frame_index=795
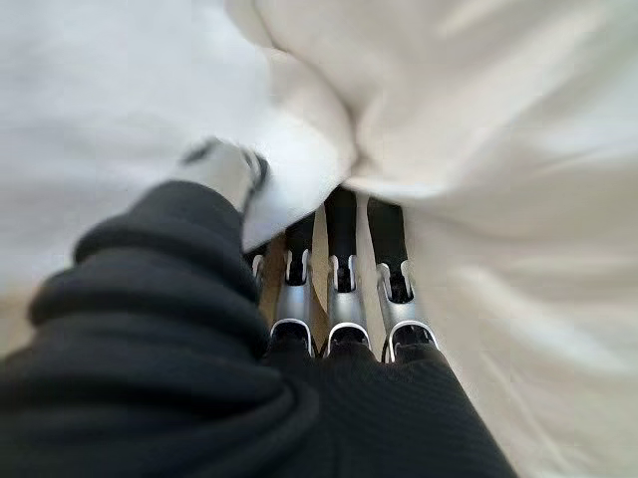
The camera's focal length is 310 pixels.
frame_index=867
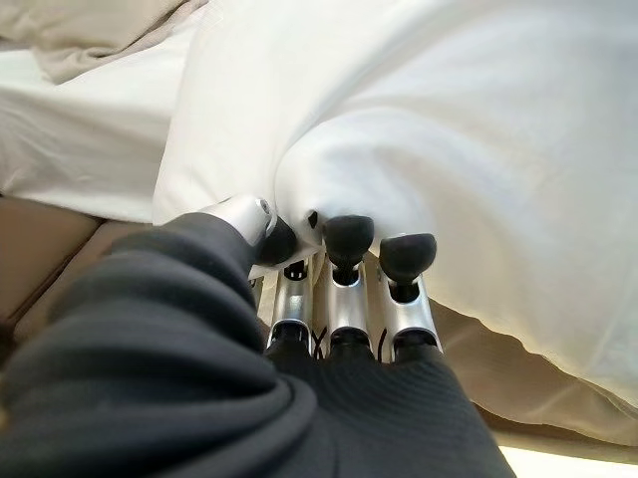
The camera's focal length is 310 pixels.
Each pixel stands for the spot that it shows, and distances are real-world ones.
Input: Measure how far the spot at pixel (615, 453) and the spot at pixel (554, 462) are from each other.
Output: The vector from the spot at pixel (615, 453) to the spot at pixel (554, 462) has a length of 5.2 centimetres.
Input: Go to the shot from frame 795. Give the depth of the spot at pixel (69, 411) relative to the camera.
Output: The camera is separated from the spot at pixel (69, 411) by 4.3 centimetres.
